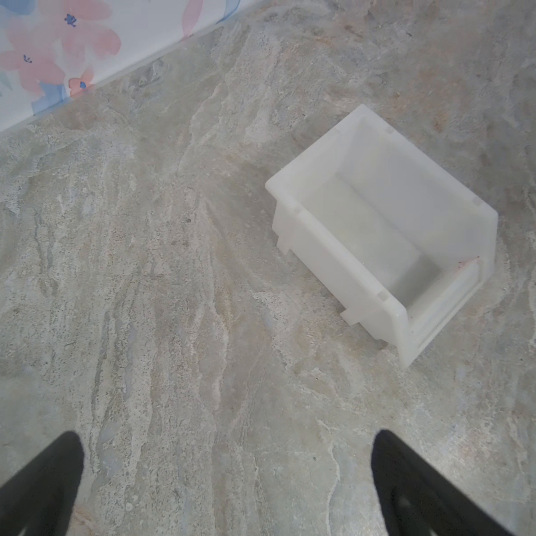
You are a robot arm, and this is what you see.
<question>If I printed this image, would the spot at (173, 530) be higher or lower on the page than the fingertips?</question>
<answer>lower</answer>
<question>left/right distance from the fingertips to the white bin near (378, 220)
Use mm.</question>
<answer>153 mm to the right</answer>
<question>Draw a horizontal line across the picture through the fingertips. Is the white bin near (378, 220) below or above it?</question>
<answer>above</answer>
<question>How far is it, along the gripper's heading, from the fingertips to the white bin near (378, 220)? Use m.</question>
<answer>0.233 m</answer>
